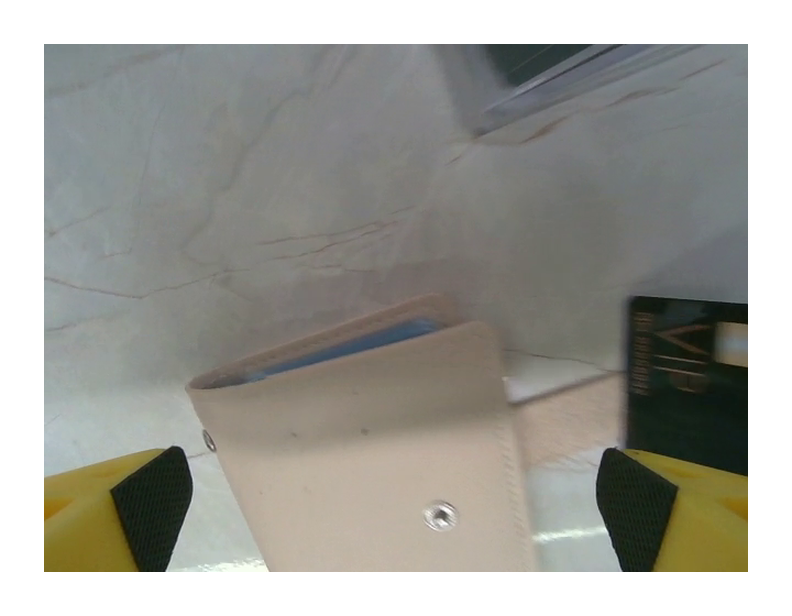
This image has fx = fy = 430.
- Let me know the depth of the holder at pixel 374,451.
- 0.115 metres.
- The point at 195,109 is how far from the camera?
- 0.102 metres.
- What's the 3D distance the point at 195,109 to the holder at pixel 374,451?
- 0.096 metres.
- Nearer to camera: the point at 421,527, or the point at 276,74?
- The point at 276,74.
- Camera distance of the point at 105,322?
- 0.115 metres.
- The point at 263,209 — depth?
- 0.109 metres.
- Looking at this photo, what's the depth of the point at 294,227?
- 0.110 metres.
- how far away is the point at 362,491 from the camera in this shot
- 0.118 metres.
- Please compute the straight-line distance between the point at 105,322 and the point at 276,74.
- 0.079 metres.
